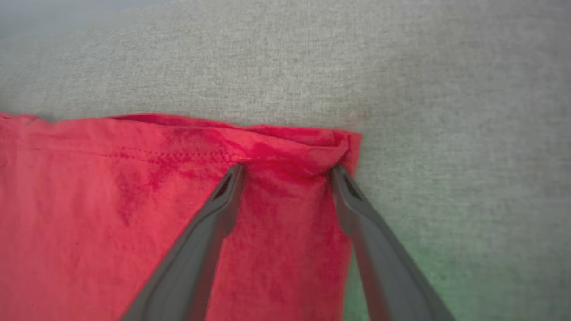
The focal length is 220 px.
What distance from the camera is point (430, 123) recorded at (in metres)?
0.101

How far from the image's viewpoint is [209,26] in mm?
138

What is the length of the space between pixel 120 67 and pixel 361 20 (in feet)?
0.525

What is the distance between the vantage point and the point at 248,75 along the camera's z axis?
12.9 cm

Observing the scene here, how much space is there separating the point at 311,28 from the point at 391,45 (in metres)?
0.044

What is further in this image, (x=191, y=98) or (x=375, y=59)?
(x=191, y=98)

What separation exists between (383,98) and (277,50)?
0.214 feet

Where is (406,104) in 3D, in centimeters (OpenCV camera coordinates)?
(6.0, -2.6, 10.7)

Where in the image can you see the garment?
(111,214)

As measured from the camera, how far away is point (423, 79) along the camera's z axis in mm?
105

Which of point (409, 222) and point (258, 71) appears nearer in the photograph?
point (409, 222)

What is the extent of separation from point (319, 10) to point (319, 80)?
0.041 meters

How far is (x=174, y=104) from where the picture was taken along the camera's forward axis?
0.139 metres

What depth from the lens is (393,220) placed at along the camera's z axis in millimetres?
104

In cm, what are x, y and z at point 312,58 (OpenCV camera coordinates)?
(1.5, -5.5, 12.0)

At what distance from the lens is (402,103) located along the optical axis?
0.352ft

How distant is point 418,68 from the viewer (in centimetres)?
10.7

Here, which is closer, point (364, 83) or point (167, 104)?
point (364, 83)
